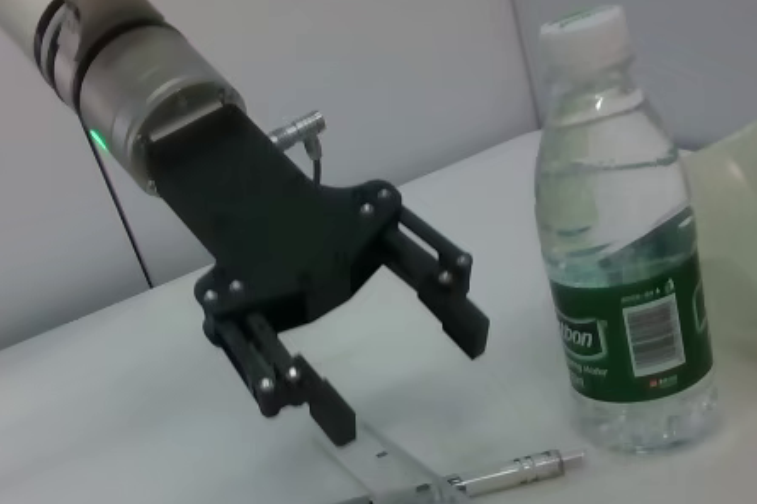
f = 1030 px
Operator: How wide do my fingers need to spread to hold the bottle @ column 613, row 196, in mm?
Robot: 58 millimeters.
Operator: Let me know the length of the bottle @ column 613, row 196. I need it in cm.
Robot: 17.9 centimeters.
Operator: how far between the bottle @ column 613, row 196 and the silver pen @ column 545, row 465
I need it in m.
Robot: 0.118 meters.
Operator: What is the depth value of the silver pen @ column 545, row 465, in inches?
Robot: 17.4 inches.
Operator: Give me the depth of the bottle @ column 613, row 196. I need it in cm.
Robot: 39.1 centimeters.
